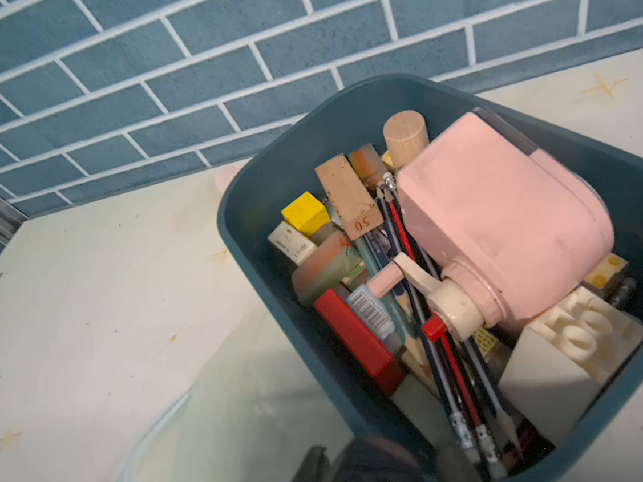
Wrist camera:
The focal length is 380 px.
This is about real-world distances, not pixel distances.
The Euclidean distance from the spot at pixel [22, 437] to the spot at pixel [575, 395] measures 36.7cm.
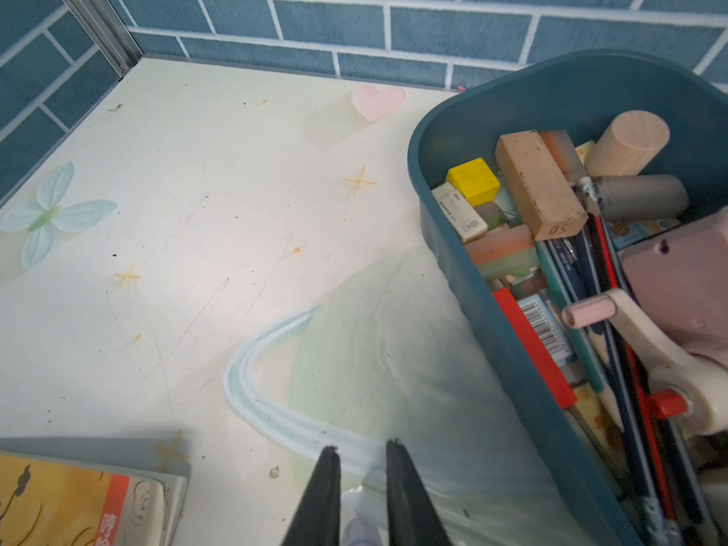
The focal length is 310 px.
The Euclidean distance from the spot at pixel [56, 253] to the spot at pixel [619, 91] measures 43.4cm.
